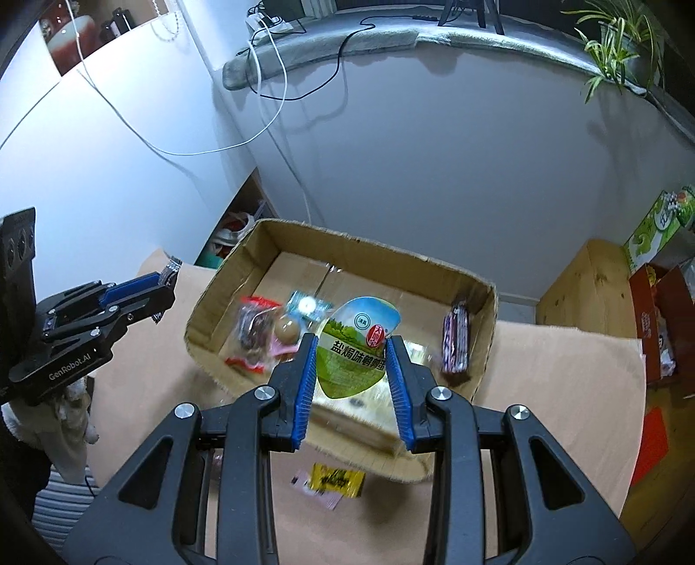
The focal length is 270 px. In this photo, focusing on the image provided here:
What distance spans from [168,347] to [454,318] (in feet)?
1.144

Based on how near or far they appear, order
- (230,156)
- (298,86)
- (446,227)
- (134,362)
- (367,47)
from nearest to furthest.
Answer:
(134,362) → (367,47) → (298,86) → (230,156) → (446,227)

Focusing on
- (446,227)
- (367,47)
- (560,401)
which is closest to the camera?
(560,401)

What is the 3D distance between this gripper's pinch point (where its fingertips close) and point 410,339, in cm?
12.9

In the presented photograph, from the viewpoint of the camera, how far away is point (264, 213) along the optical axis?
801 millimetres

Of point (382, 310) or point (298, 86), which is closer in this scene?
point (382, 310)

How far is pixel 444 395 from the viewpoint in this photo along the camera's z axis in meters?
0.076

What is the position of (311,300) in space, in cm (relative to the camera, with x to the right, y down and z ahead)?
(-3.9, 2.8, 27.5)

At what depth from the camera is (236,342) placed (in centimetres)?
27.0

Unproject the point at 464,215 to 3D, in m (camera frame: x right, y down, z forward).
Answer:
(0.291, -0.149, 0.626)

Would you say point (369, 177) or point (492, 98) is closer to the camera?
point (492, 98)

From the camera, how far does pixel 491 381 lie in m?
0.212

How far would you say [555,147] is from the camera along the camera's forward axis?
0.367 metres

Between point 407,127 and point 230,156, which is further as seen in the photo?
point 230,156

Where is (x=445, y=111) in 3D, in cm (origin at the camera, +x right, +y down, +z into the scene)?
(18.0, -30.2, 41.1)

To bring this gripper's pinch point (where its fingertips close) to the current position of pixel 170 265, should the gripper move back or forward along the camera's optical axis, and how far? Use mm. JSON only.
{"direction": "forward", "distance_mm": 35}

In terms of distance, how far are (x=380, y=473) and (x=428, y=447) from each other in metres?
0.111

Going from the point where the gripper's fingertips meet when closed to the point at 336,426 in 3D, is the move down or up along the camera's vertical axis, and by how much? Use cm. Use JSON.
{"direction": "down", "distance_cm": 9.3}

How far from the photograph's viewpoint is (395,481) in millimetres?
183

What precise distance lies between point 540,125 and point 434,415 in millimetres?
535

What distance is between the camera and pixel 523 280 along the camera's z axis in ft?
2.505

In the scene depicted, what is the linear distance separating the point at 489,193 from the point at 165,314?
673 millimetres

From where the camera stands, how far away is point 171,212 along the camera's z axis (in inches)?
17.80

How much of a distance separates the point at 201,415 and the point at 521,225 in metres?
0.726

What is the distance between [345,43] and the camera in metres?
0.337

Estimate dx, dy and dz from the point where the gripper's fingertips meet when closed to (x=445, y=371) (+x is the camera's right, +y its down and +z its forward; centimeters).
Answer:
(7.7, 4.3, 7.0)

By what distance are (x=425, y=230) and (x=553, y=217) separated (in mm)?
362
